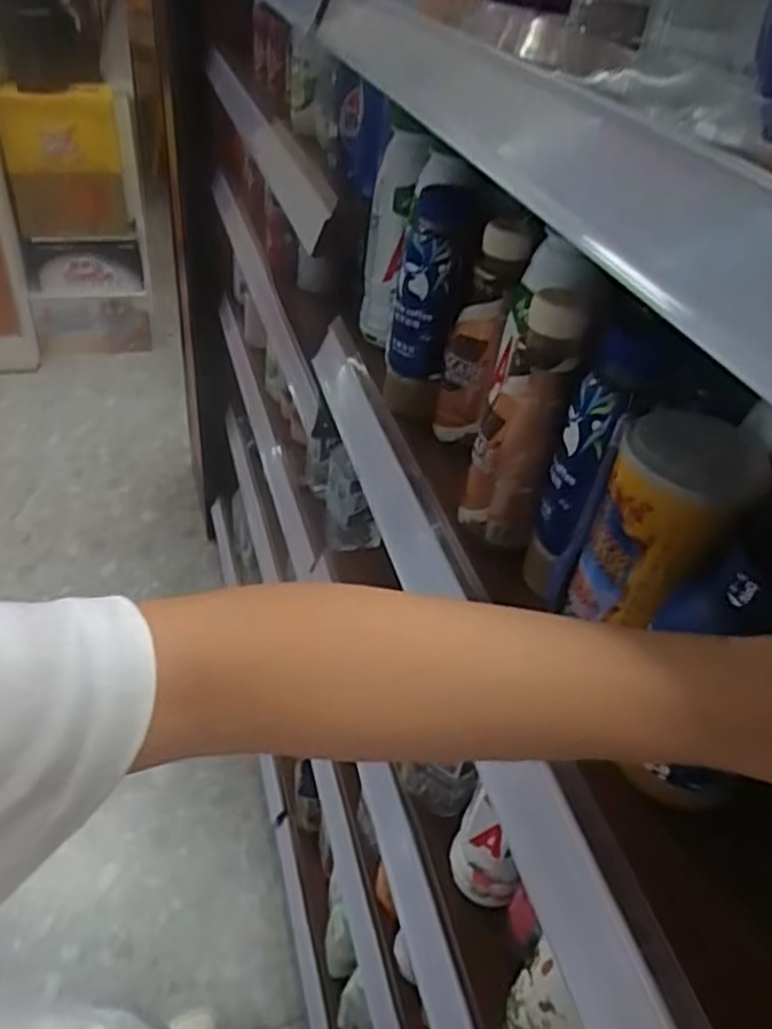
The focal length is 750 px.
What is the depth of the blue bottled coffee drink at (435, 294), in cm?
54.5
